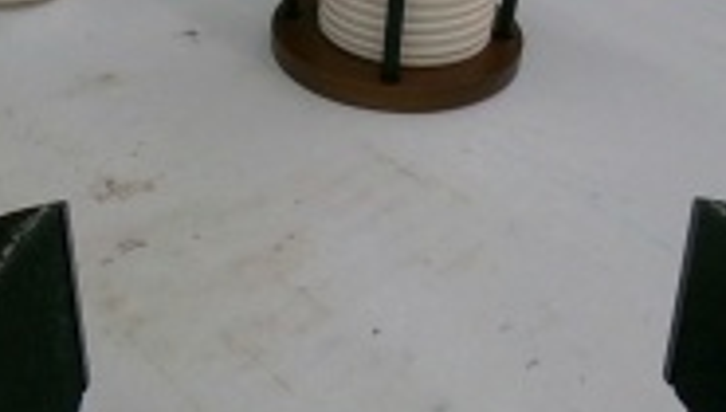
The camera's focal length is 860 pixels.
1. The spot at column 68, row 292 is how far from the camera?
Approximately 4.1in.
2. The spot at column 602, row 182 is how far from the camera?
Approximately 12.3in.
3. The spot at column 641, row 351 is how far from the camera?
Approximately 9.7in.
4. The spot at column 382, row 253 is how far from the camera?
Approximately 10.7in.
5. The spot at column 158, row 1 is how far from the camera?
Approximately 16.0in.
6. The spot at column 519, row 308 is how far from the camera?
Approximately 10.1in.
